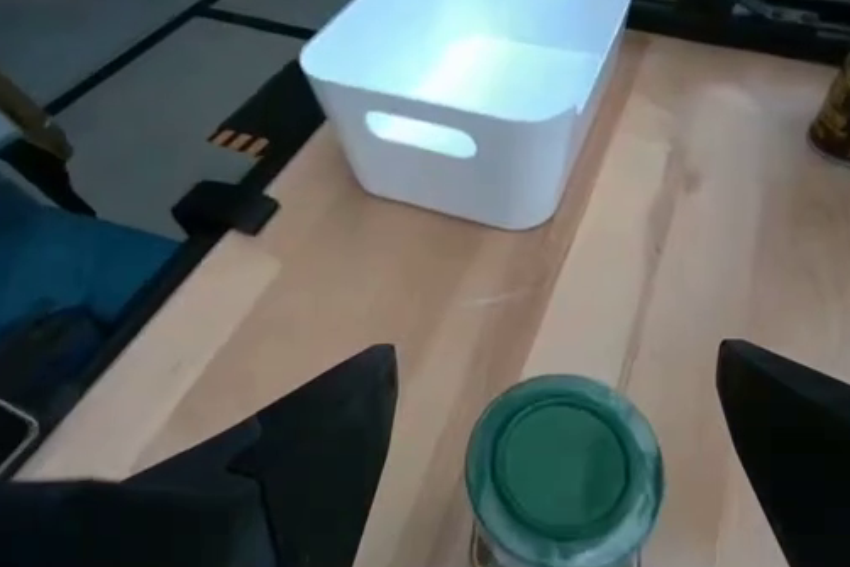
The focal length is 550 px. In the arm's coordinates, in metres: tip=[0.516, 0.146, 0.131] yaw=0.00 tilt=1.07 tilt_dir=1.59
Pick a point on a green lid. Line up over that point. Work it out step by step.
Green lid: at (562, 471)
Where the gripper would land: (552, 412)
Gap right in the picture: about 0.001 m
Gap up in the picture: about -0.013 m
Picture right, in the arm's axes = (cos(yaw), sin(yaw)) = (cos(0.00), sin(0.00)) = (1.000, 0.000)
Picture up, in the arm's axes = (-sin(yaw), cos(yaw)) = (0.000, 1.000)
Move = gap right * picture right + gap up * picture up = 0.001 * (1.000, 0.000) + (-0.013) * (0.000, 1.000) = (0.001, -0.013) m
Goal = tip + move = (0.516, 0.146) + (0.001, -0.013) = (0.517, 0.133) m
Length of the move = sqrt(0.001^2 + (-0.013)^2) = 0.013 m
Lined up already (within 0.02 m)? 0.013 < 0.02, so yes
